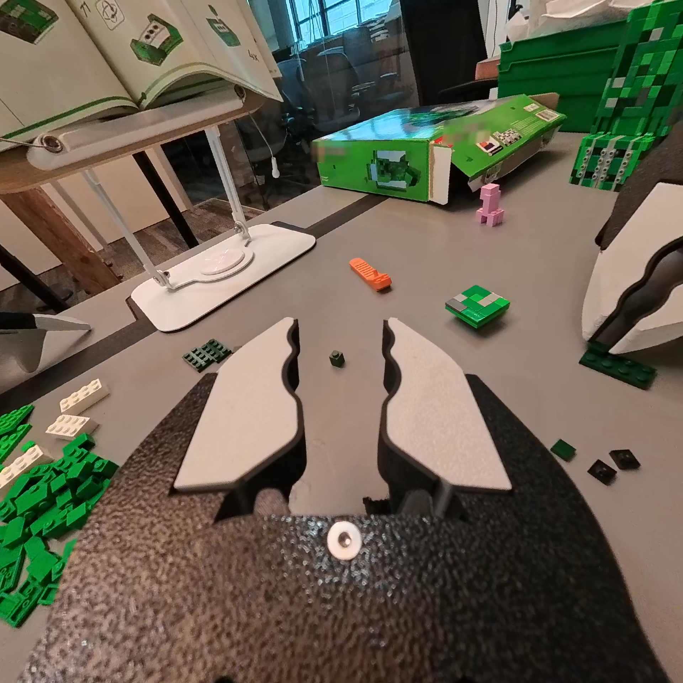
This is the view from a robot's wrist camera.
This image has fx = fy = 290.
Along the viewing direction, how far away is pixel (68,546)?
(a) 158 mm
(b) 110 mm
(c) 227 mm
a
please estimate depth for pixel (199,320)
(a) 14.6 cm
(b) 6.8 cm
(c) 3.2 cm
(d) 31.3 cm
d
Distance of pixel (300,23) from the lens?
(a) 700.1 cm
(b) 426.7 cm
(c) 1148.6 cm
b
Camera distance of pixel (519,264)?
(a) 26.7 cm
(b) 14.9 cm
a
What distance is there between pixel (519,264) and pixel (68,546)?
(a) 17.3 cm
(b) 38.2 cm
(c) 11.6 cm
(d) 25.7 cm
b
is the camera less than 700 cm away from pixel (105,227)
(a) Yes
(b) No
a
